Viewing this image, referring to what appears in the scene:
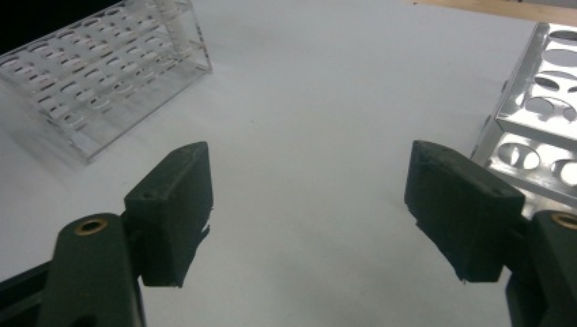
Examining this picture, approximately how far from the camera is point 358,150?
0.224 meters

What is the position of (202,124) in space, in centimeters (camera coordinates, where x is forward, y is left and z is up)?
(26.3, 7.6, 3.4)

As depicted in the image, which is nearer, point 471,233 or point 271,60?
point 471,233

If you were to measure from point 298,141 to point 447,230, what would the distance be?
16.3 centimetres

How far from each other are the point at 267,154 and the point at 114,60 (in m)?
0.147

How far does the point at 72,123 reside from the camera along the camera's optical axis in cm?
22.5

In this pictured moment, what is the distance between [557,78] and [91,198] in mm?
295

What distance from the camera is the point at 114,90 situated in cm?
24.7

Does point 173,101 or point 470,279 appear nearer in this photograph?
point 470,279

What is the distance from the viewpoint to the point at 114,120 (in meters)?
0.275

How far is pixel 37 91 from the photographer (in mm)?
199

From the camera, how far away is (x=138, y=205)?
0.068 metres

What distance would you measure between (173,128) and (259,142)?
8.3cm

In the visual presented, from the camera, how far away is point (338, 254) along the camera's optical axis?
17.2cm

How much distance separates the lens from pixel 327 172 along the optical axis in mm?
213

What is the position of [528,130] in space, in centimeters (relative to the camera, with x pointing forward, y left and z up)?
(12.5, -10.2, 1.4)

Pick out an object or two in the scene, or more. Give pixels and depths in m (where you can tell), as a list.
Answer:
- metal rack [538, 116]: 0.128 m
- clear rack [102, 75]

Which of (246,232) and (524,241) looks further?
(246,232)
